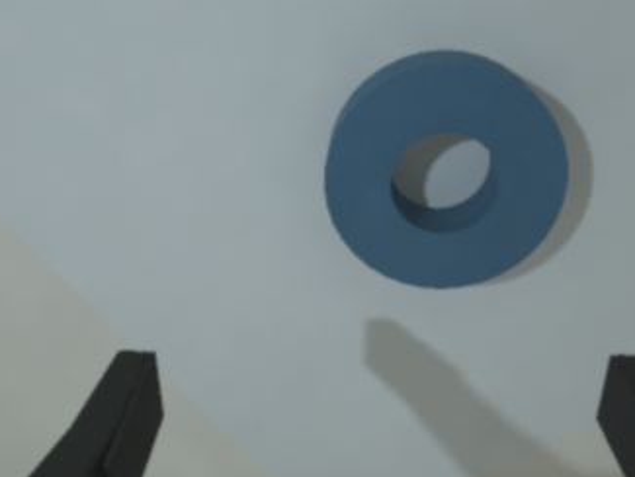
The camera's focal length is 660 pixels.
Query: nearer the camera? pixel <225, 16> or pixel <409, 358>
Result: pixel <225, 16>
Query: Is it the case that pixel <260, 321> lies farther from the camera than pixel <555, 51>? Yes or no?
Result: yes
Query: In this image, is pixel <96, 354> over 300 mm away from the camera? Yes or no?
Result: no
